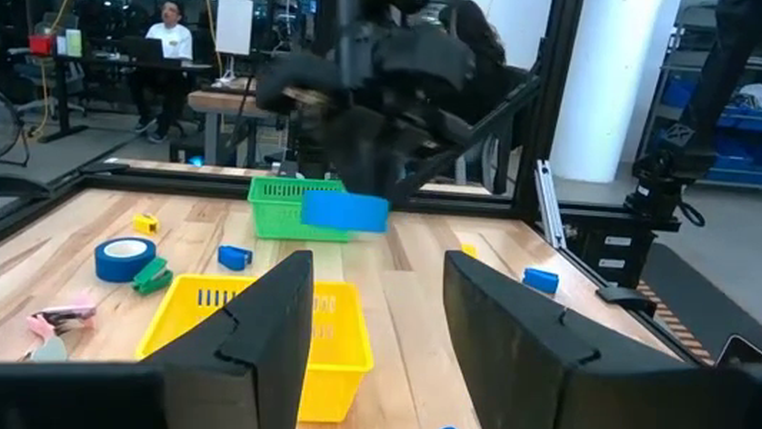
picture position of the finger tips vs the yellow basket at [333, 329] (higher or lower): higher
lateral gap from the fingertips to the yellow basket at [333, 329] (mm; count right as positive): -16
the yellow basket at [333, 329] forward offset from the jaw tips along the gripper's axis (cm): 24.1
